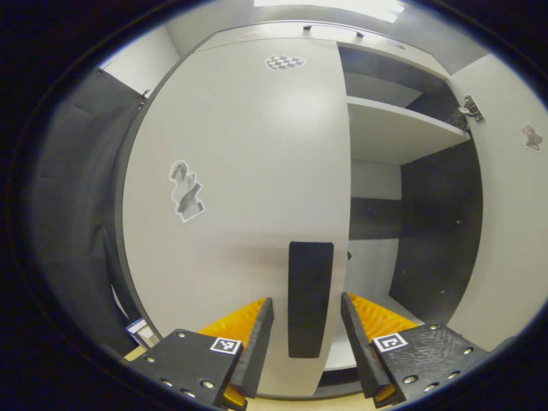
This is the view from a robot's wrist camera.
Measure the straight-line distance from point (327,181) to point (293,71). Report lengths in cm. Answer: About 16.8 centimeters.
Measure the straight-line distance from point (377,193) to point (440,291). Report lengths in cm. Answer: About 33.7 centimeters.
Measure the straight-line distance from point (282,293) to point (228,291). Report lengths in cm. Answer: About 5.4 centimeters.
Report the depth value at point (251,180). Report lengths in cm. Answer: I'd say 16.3 centimeters.
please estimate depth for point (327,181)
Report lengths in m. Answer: Depth: 0.157 meters.
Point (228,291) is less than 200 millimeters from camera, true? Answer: Yes.
